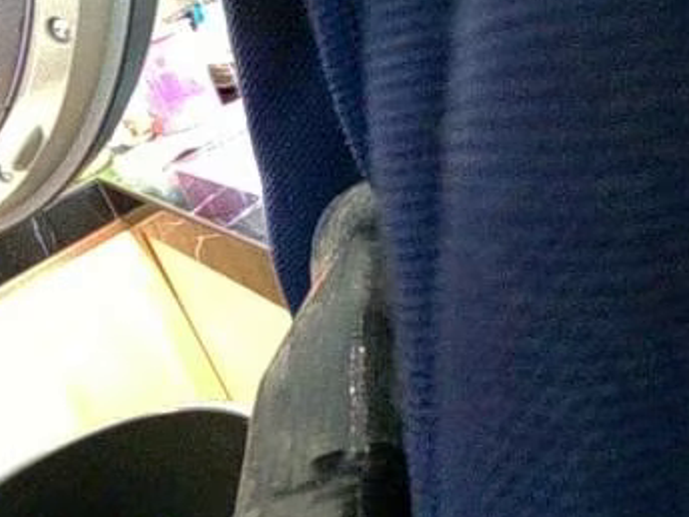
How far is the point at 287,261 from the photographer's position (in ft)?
0.36

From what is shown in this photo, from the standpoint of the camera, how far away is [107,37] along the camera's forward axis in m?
0.30

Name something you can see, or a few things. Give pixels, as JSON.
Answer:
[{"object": "navy fabric", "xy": [593, 245]}]

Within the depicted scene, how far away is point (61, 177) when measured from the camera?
0.36m

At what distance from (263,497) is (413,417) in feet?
0.04

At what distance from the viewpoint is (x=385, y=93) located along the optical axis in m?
0.06

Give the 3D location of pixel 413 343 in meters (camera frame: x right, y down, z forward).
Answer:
(0.005, 0.006, 0.058)

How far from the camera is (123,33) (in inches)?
11.92

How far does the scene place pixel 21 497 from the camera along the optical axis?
47.7 cm

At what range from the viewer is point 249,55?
100mm

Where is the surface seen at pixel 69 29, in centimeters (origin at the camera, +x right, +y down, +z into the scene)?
(-9.8, -8.2, 28.6)

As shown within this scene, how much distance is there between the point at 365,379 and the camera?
0.204 feet
